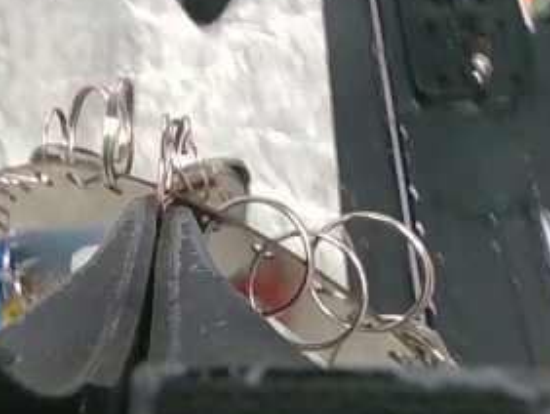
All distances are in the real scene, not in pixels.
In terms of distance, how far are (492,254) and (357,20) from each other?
0.544 feet

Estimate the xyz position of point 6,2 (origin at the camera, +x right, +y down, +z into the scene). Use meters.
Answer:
(-0.170, -0.129, 0.462)

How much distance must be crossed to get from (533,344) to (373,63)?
6.96 inches

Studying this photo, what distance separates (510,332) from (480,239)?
48mm

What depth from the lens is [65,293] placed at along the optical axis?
97 mm

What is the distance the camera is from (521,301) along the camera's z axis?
37.5cm

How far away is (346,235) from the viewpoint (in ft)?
1.287

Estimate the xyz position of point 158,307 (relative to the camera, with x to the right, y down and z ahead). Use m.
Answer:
(-0.014, 0.012, 0.095)

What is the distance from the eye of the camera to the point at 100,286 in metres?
0.100

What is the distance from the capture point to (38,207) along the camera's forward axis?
0.164 meters

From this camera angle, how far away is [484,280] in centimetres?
38.0

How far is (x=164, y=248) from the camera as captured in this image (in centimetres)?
11.8

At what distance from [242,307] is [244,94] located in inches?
13.60

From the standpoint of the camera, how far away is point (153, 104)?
427mm

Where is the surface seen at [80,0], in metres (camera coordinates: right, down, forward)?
(-0.123, -0.130, 0.464)

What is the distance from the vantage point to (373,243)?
39.1 cm
